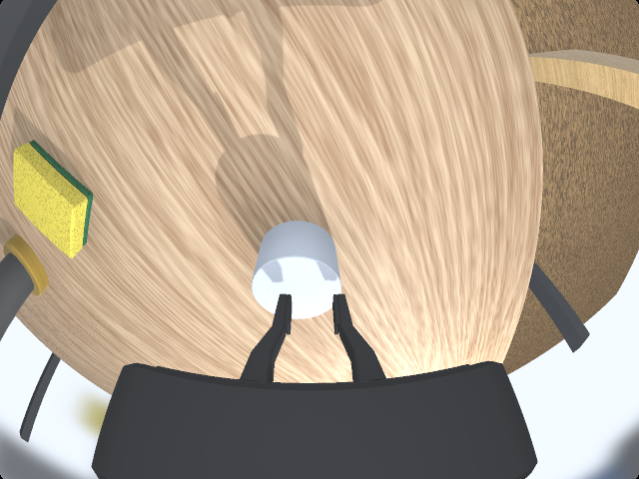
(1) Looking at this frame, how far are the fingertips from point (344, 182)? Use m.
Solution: Approx. 0.068 metres
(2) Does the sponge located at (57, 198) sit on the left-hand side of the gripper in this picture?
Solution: Yep
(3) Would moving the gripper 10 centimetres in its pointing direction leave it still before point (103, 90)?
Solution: Nope
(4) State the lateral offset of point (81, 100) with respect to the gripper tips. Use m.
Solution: 0.151 metres to the left
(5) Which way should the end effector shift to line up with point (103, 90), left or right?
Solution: Left
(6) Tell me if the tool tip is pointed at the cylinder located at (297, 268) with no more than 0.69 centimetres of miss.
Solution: Nope
